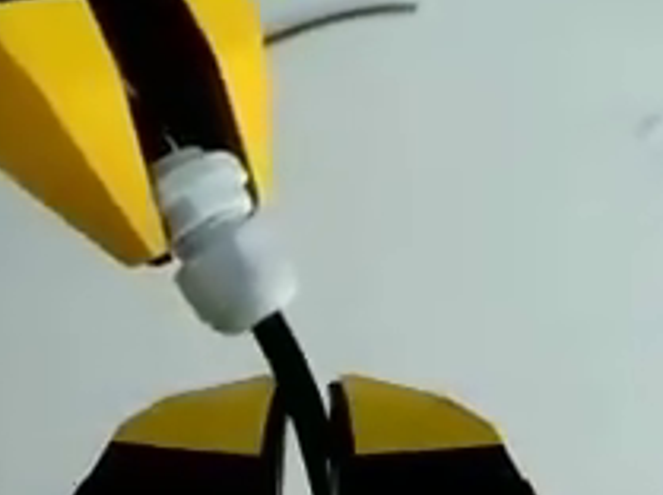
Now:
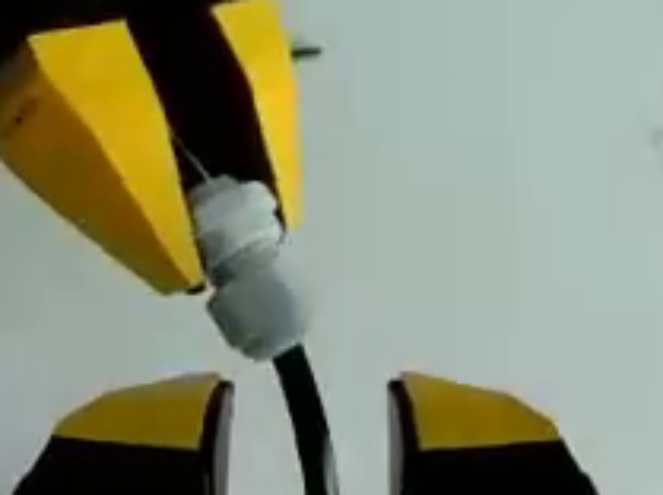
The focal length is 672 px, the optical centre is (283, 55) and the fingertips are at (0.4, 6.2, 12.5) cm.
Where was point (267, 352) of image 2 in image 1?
[242, 324]
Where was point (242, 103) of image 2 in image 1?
[208, 74]
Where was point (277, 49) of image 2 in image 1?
[247, 26]
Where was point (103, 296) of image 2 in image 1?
[102, 296]
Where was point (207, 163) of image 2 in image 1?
[173, 134]
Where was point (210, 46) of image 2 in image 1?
[175, 19]
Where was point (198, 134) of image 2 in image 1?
[161, 106]
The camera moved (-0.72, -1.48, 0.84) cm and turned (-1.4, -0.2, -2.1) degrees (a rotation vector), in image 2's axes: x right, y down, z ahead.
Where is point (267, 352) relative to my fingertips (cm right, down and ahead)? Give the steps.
Same point in image 1: (242, 324)
Lens distortion: too large to triangulate
Depth ≈ 11.4 cm
Right of the camera ≈ -0.3 cm
Down from the camera ≈ 5.4 cm
From the fingertips = (right, down, depth) - fingertips = (-0.3, 5.4, 11.4) - (0.4, 6.2, 12.5) = (-0.7, -0.8, -1.1) cm
Between the fingers? yes
